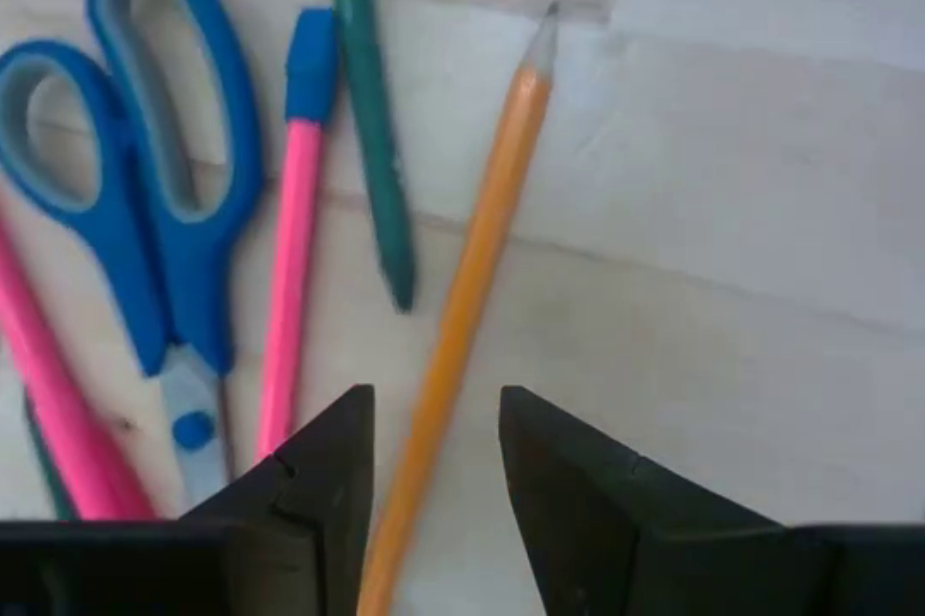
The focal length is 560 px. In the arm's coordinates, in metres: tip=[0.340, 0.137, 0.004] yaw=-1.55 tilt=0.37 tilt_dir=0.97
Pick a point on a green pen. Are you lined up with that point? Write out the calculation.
Green pen: at (377, 154)
Spot straight below the gripper: (455, 384)
Gap right in the image ≈ -0.018 m
Gap up in the image ≈ 0.050 m
Image right, in the arm's axes = (cos(yaw), sin(yaw)) = (cos(-1.55), sin(-1.55)) = (0.021, -1.000)
Image up, in the arm's axes = (-sin(yaw), cos(yaw)) = (1.000, 0.021)
Move = gap right * image right + gap up * image up = -0.018 * (0.021, -1.000) + 0.050 * (1.000, 0.021) = (0.050, 0.019) m
Target = tip + move = (0.340, 0.137) + (0.050, 0.019) = (0.390, 0.156) m
Length of the move = sqrt(0.050^2 + 0.019^2) = 0.053 m
Lined up (within 0.02 m)? 0.053 >= 0.02, so no
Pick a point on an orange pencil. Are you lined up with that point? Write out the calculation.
Orange pencil: at (475, 255)
Spot straight below the gripper: (455, 384)
Gap right in the image ≈ 0.004 m
Gap up in the image ≈ 0.029 m
Image right, in the arm's axes = (cos(yaw), sin(yaw)) = (cos(-1.55), sin(-1.55)) = (0.021, -1.000)
Image up, in the arm's axes = (-sin(yaw), cos(yaw)) = (1.000, 0.021)
Move = gap right * image right + gap up * image up = 0.004 * (0.021, -1.000) + 0.029 * (1.000, 0.021) = (0.029, -0.003) m
Target = tip + move = (0.340, 0.137) + (0.029, -0.003) = (0.369, 0.134) m
Length of the move = sqrt(0.029^2 + (-0.003)^2) = 0.029 m
Lined up (within 0.02 m)? 0.029 >= 0.02, so no
